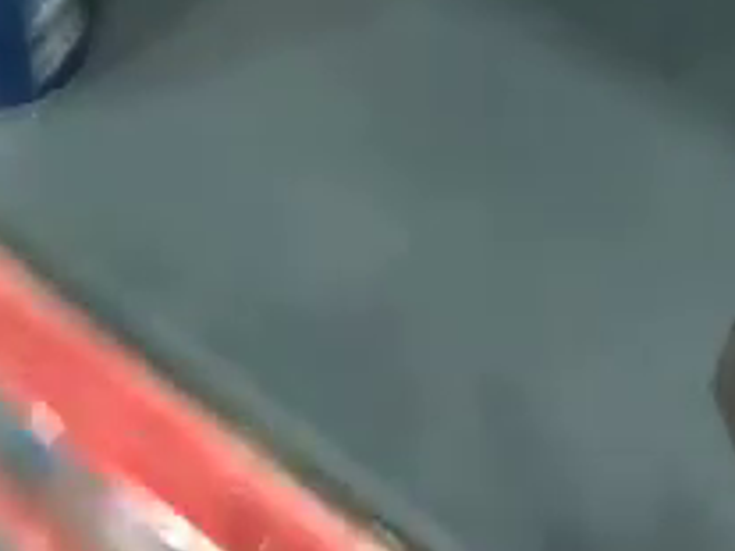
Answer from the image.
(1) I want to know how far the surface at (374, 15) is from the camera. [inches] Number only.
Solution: 13.9
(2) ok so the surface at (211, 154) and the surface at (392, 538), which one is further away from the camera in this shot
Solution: surface at (211, 154)
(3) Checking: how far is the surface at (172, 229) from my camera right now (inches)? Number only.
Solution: 12.3
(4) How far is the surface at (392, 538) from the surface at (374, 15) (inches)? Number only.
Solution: 6.2
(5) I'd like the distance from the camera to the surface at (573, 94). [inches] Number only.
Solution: 13.6
